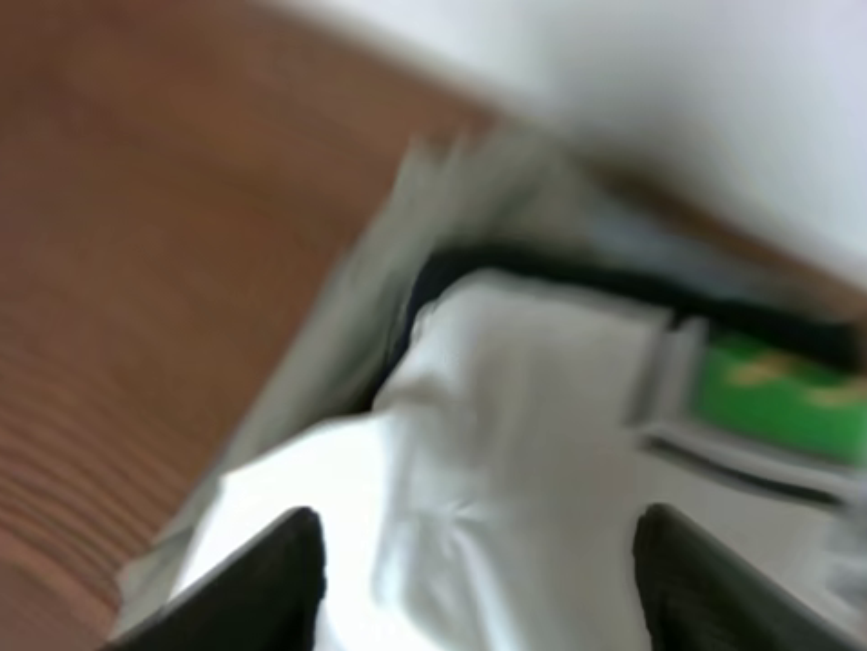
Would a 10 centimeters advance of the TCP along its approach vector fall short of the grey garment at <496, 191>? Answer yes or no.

yes

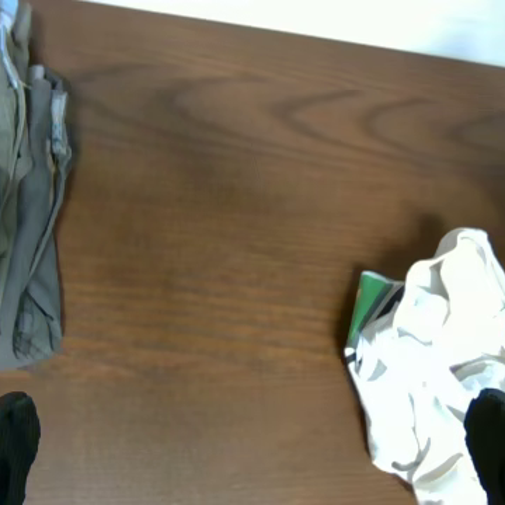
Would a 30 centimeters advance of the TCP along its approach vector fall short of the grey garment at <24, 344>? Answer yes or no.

no

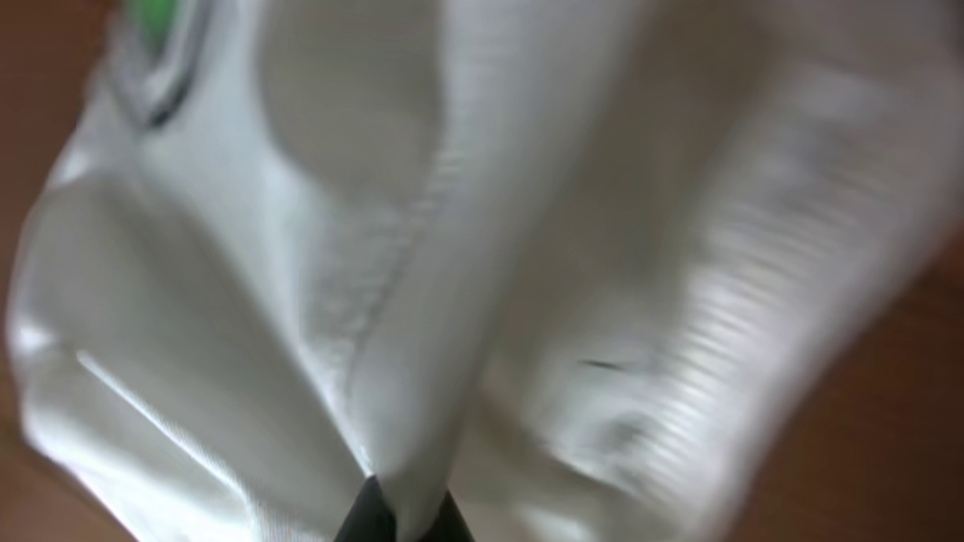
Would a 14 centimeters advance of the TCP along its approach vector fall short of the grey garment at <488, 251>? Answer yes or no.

no

